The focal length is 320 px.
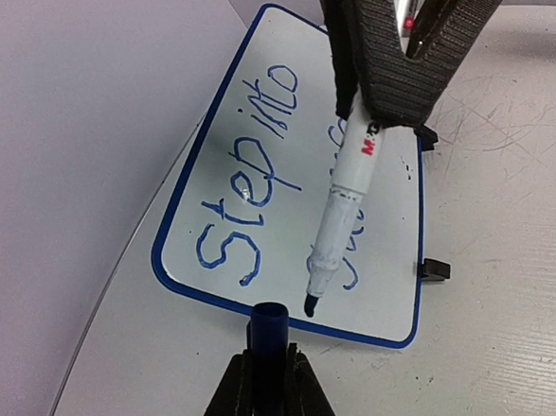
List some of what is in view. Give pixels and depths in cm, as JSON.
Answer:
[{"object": "small dark-blue plastic marker cap", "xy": [269, 328], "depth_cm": 8.4}, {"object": "white-barrelled dry-erase marker", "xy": [341, 202], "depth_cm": 7.6}]

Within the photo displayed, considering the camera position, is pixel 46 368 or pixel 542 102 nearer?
pixel 542 102

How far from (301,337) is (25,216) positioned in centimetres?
47.4

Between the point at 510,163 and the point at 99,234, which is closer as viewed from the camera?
the point at 510,163

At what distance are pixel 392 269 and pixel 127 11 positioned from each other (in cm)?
62.9

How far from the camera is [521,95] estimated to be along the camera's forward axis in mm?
307

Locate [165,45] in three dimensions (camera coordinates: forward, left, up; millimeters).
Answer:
(582, 233, 336)

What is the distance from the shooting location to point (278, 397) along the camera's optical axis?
8.7 centimetres

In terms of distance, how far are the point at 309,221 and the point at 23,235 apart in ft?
1.617

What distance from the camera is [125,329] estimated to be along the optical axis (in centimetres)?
44.2

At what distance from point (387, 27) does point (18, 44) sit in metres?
0.582

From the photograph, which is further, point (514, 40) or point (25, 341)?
point (25, 341)

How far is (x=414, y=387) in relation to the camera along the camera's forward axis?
0.229 m

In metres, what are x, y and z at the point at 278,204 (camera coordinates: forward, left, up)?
(0.216, 0.000, 0.002)

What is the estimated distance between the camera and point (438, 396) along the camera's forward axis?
21.4 centimetres

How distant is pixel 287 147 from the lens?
0.236 metres

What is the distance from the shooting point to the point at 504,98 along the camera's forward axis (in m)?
0.318

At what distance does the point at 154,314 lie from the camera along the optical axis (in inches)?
16.74
